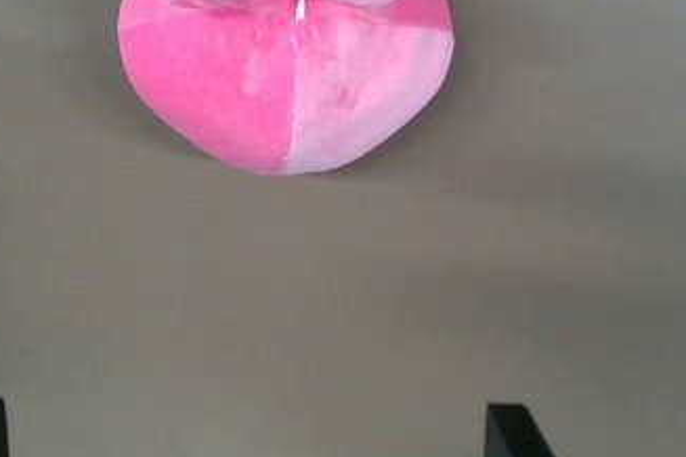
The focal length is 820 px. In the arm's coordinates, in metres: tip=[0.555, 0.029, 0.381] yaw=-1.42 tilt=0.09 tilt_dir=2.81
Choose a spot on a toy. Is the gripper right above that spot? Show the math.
Toy: pixel (288, 30)
Where the gripper would land: (303, 148)
Offset right in the picture: about -0.006 m
Offset up in the picture: about 0.063 m
Picture right, in the arm's axes = (cos(yaw), sin(yaw)) = (cos(-1.42), sin(-1.42)) = (0.150, -0.989)
Picture up, in the arm's axes = (-sin(yaw), cos(yaw)) = (0.989, 0.150)
Move = offset right * picture right + offset up * picture up = -0.006 * (0.150, -0.989) + 0.063 * (0.989, 0.150) = (0.061, 0.015) m
Target = tip + move = (0.555, 0.029) + (0.061, 0.015) = (0.616, 0.044) m
Distance to move = sqrt(0.061^2 + 0.015^2) = 0.063 m
Lined up (within 0.02 m)? 0.063 >= 0.02, so no
